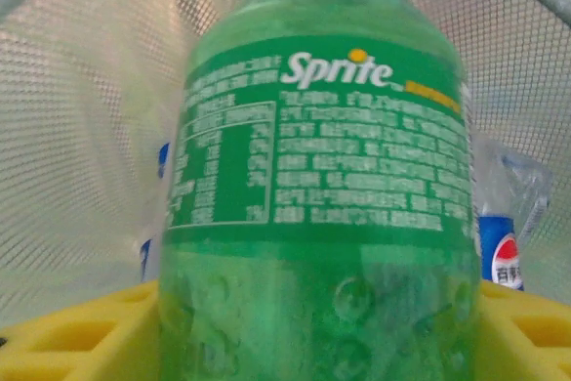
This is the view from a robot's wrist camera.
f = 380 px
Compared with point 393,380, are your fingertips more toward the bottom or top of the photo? top
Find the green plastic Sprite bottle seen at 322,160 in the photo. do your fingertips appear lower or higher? lower
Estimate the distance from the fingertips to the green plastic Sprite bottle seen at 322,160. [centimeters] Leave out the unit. 4.5
